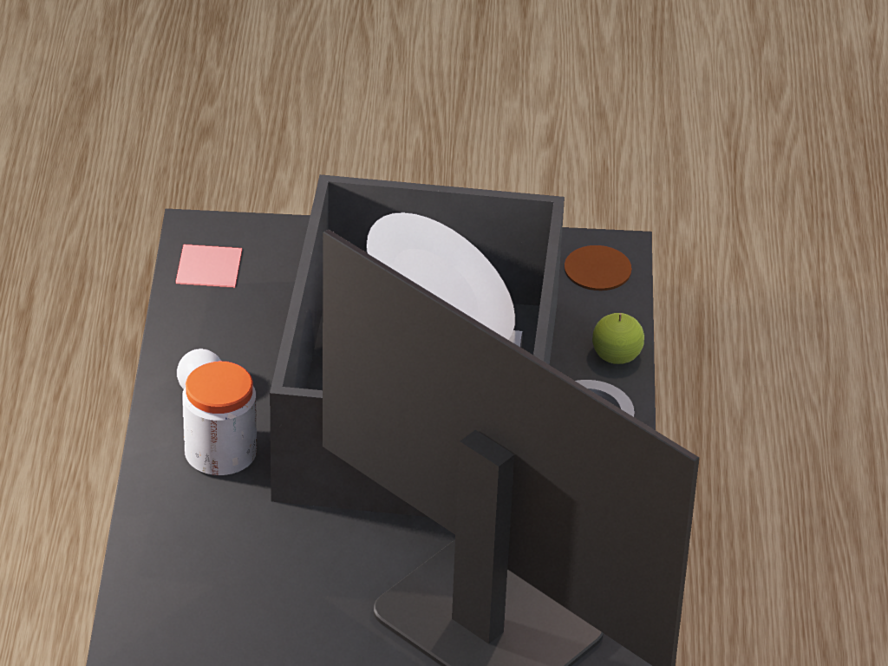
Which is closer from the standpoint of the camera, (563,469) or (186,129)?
(563,469)

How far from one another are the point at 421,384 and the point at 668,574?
347 millimetres

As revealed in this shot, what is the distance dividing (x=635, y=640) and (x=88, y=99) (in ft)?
8.158

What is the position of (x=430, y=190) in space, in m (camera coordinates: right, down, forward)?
(-0.016, -0.173, 3.689)

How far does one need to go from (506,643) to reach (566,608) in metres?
0.121

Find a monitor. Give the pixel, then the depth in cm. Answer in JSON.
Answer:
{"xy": [502, 480], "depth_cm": 318.9}

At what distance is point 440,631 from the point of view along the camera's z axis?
3.357 m

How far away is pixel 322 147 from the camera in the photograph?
5331 millimetres

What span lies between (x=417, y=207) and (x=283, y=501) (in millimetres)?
426

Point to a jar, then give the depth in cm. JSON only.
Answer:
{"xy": [219, 418], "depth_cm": 348.3}

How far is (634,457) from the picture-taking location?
304.3 centimetres

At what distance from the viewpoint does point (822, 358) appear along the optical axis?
4.948 metres

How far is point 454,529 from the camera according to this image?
333.0cm

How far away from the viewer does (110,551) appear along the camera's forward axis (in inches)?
135.78

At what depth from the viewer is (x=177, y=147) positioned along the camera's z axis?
17.452 feet

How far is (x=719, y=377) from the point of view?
490.5 centimetres

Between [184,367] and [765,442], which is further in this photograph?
[765,442]

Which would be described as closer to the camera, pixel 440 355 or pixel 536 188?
pixel 440 355

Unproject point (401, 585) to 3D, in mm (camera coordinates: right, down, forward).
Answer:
(-48, 284, 3408)
